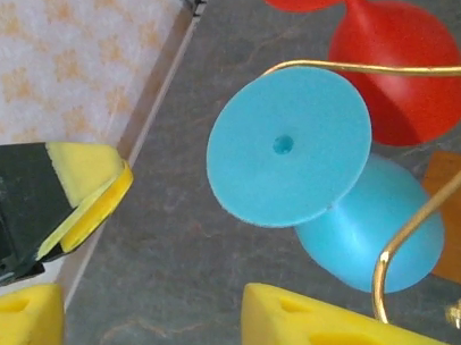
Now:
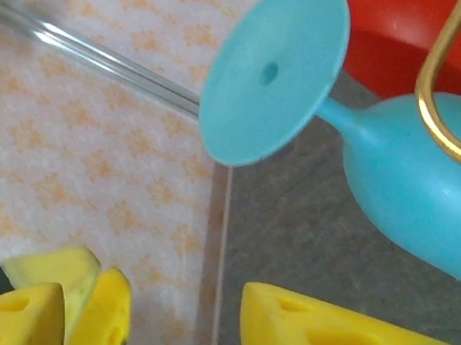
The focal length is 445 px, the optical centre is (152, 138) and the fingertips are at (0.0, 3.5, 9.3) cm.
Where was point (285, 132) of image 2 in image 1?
[292, 215]
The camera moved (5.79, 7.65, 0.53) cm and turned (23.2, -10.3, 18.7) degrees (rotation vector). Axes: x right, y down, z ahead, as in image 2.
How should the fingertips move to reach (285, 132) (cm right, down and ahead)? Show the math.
In image 1: (292, 215)
Lens distortion: small
With the camera's turn undone = (292, 215) rotated by (-23.2, 10.3, -18.7) degrees = (473, 359)
Parallax in y = 359 - 132 = 227 px
Pixels from centre = 359 - 138 = 221 px
Depth = (focal length × move down - pixels from centre × move ahead) / parallax = (445 × 7.65 - 221 × 0.53) / 227 = (3404.25 - 117.13) / 227 = 3287.12 / 227 = 14.5 cm
Right of the camera = (x - centre x) × depth / focal length = (285 - 152) × 14.5 / 445 = 4.3 cm
Down from the camera = (y - centre y) × depth / focal length = (132 - 138) × 14.5 / 445 = -0.2 cm
From the fingertips = (right, down, depth) - fingertips = (4.3, -0.2, 14.5) - (0.0, 3.5, 9.3) = (4.3, -3.7, 5.2) cm
Between the fingers? no
